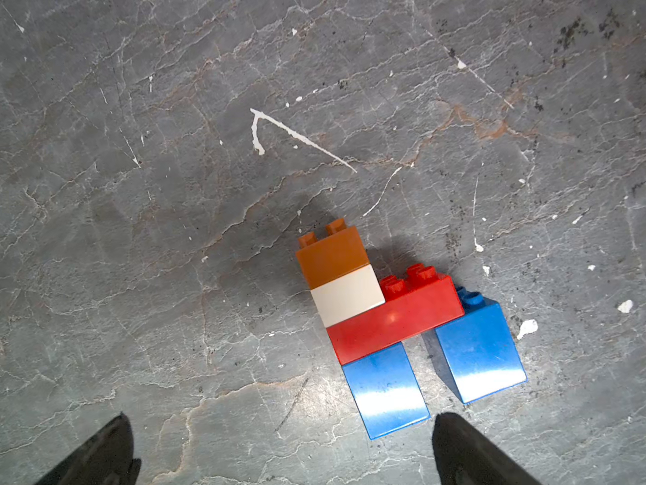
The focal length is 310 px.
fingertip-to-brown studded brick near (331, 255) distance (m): 0.078
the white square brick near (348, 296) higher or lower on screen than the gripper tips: higher
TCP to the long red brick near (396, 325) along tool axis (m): 0.057
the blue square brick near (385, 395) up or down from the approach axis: down
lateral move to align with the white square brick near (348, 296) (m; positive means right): 0.029
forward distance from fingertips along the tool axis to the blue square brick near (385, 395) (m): 0.044
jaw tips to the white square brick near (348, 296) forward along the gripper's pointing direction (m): 0.063
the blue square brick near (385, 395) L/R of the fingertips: right
